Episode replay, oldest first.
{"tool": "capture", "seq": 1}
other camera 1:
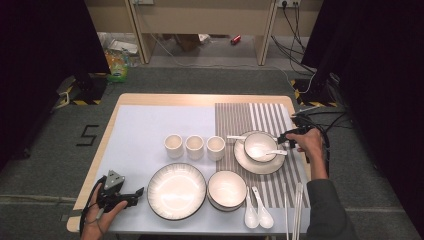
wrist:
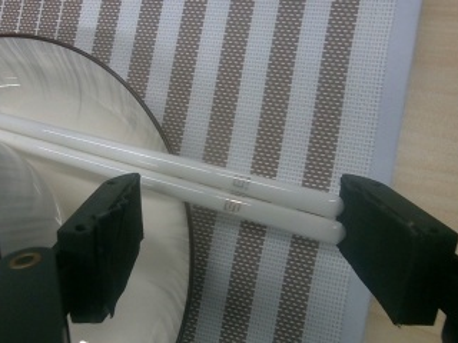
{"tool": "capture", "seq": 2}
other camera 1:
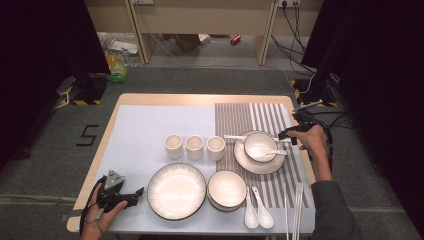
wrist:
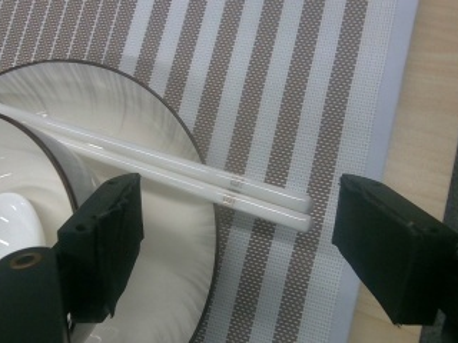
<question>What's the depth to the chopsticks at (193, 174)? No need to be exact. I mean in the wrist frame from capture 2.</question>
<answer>14 centimeters</answer>
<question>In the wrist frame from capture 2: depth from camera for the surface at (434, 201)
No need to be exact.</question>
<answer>18 centimeters</answer>
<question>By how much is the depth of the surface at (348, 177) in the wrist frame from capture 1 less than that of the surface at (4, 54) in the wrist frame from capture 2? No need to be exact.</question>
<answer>10 centimeters</answer>
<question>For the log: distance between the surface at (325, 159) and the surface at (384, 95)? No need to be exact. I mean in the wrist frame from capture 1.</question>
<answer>4 centimeters</answer>
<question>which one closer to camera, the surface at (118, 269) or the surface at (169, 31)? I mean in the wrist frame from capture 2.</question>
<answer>the surface at (118, 269)</answer>
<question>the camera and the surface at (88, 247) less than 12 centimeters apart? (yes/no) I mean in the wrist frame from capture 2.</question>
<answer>yes</answer>
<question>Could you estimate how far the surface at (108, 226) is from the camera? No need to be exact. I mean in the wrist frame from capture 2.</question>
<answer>7 centimeters</answer>
